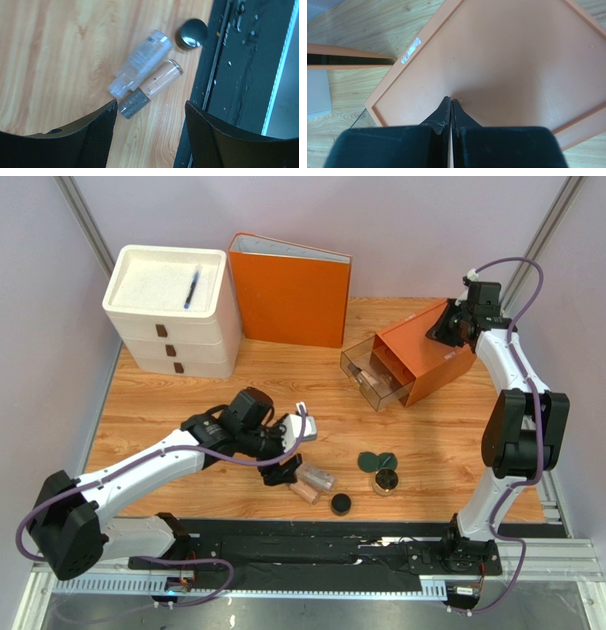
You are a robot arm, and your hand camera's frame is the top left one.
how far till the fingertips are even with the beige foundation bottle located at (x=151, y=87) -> 65mm.
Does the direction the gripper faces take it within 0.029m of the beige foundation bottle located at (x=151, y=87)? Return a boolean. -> false
